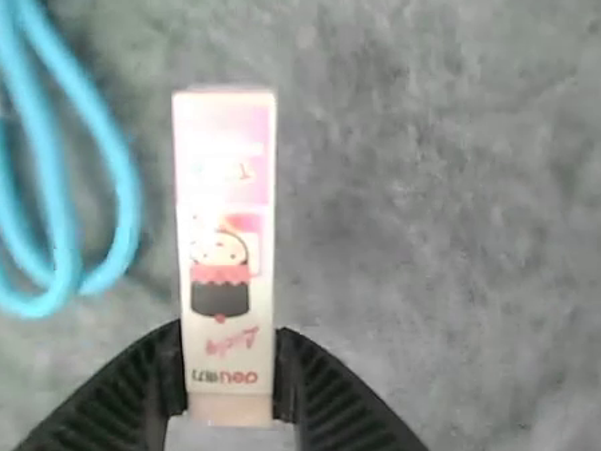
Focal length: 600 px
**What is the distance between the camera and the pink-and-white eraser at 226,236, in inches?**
4.4in.

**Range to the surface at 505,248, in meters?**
0.171m.

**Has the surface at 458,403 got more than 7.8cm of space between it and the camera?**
Yes.

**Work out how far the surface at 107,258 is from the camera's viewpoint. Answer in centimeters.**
15.7cm.

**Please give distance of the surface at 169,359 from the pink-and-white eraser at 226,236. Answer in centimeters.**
2.8cm.

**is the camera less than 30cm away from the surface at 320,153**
Yes.

